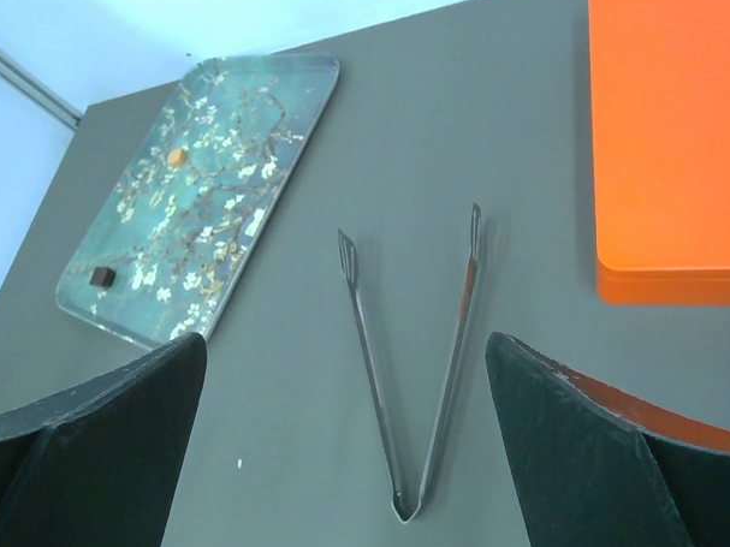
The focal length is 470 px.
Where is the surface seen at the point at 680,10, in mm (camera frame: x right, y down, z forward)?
(261, -218, 392)

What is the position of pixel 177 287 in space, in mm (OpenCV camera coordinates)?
(-231, 18, 575)

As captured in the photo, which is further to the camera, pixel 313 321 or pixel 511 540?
pixel 313 321

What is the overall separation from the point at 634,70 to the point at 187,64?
66.8cm

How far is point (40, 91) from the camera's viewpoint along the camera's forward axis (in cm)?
85.9

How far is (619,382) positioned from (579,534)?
305 millimetres

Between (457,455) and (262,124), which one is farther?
(262,124)

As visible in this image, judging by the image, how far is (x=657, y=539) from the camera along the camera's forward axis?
0.07 m

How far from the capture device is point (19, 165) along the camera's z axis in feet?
2.75

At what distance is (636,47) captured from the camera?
392 mm

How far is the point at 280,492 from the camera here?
0.42m

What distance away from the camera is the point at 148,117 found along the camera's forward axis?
0.78 meters

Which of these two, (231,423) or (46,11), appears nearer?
(231,423)

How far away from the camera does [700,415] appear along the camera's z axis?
32.7 cm

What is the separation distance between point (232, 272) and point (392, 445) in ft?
0.91

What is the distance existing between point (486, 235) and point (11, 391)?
0.65 metres

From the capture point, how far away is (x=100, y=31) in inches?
28.84
